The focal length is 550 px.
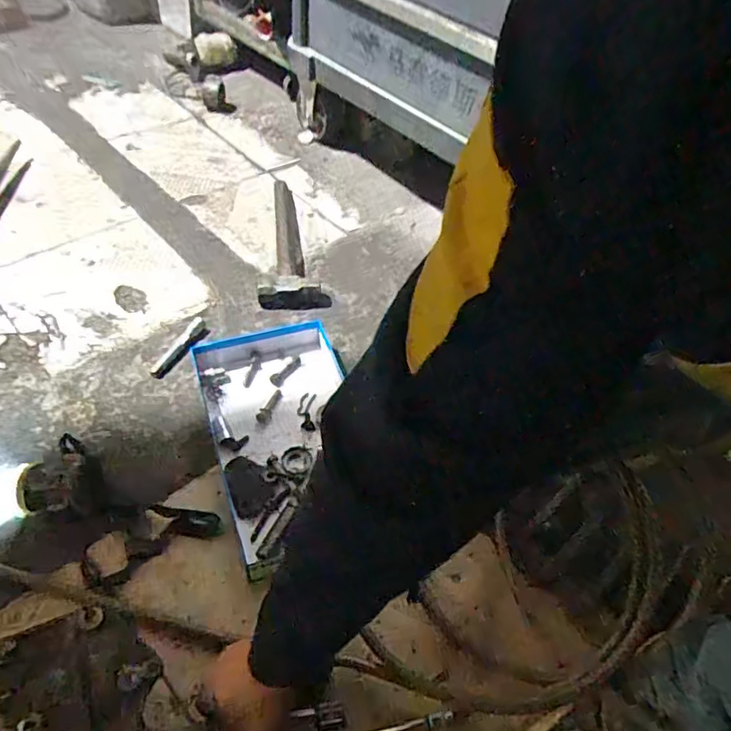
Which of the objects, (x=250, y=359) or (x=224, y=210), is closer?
(x=250, y=359)

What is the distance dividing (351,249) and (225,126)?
0.669 metres

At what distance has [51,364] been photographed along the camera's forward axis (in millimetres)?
881

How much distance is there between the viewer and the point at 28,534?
2.187 feet

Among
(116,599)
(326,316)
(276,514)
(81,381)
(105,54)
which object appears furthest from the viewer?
(105,54)

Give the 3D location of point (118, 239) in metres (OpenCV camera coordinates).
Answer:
(-0.498, -0.255, 1.115)

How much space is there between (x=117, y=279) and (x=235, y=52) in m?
1.130

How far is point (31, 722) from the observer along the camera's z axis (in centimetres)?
48.9

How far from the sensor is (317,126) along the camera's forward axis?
1452mm

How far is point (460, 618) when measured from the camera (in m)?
0.606

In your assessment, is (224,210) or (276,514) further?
(224,210)

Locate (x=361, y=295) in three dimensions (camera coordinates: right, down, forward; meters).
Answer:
(-0.009, -0.130, 1.028)

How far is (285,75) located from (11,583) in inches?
58.78

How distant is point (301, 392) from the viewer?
34.08 inches

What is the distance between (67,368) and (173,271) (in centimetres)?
26.9

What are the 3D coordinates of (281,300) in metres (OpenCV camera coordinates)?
(-0.151, -0.116, 0.991)

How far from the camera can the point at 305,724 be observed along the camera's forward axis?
0.543m

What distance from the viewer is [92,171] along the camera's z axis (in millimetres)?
1301

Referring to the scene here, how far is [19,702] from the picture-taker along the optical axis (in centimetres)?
49.3

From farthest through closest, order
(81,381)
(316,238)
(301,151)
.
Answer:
(301,151), (316,238), (81,381)

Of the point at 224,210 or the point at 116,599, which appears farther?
the point at 224,210

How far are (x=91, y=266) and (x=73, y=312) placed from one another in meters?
0.130

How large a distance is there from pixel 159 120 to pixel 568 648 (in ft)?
5.778
